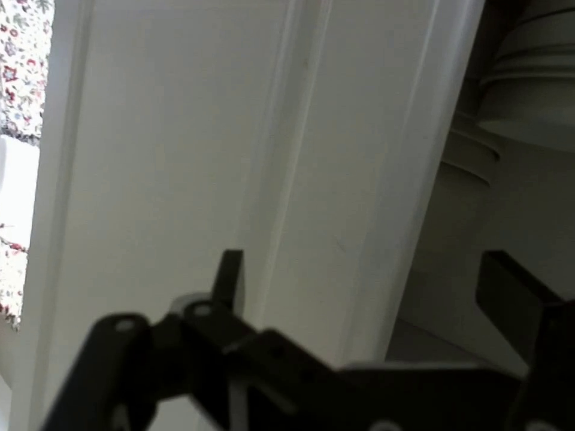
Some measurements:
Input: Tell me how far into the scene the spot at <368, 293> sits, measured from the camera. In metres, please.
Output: Roughly 0.186 m.
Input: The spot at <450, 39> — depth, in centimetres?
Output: Roughly 16.4 cm.
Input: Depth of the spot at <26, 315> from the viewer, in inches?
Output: Roughly 16.6 in.
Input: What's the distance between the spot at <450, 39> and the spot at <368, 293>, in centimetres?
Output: Roughly 10.4 cm.
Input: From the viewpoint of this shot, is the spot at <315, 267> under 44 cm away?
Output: Yes.
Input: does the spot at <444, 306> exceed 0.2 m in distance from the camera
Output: Yes.
